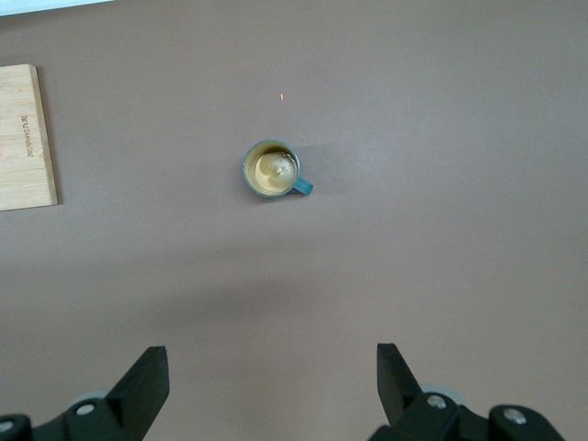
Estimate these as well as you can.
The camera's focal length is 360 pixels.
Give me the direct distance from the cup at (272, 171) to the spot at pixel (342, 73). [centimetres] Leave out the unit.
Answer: 19.8
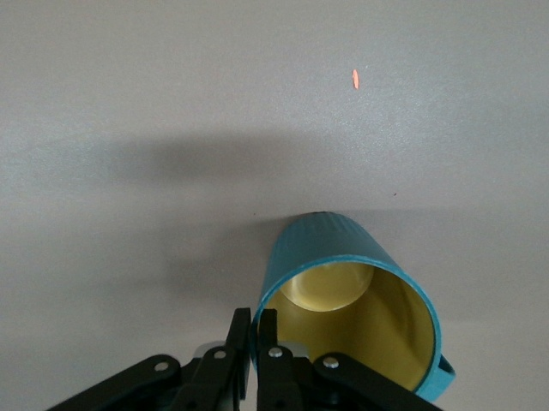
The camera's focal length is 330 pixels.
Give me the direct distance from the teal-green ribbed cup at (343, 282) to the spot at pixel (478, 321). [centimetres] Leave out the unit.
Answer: 10.2
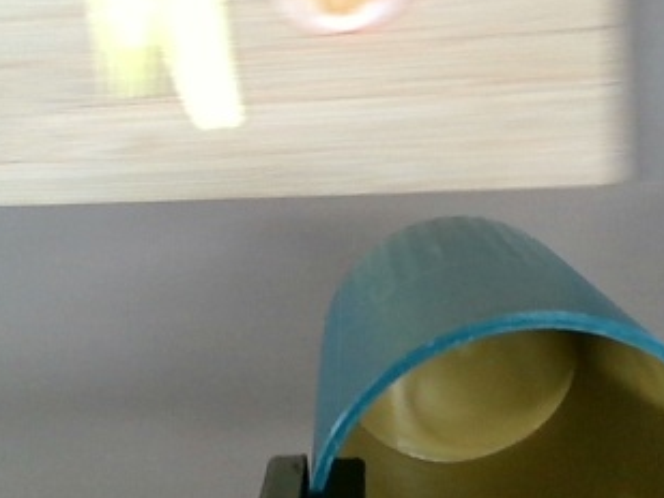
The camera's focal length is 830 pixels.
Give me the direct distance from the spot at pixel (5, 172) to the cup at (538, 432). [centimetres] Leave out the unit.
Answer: 28.9
